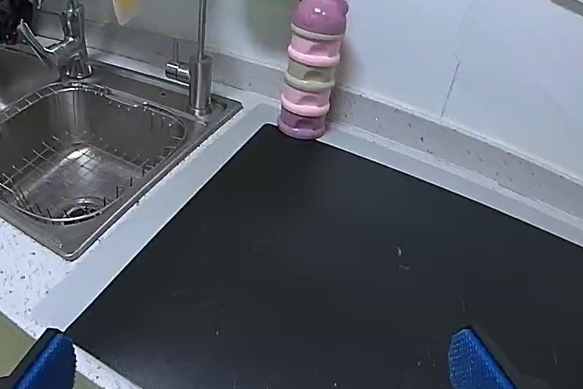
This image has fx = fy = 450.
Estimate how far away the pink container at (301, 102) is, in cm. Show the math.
True size ≈ 7.1 cm
Edges: (281, 98), (329, 105)
Apparent size = sqrt((329 - 281)^2 + (105 - 98)^2) = 49 px
Distance = focal length * true size / apparent size = 450 * 7.1 / 49 = 65.2 cm
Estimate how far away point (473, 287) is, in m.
0.487
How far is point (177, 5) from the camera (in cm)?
74.5
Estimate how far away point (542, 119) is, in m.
0.566
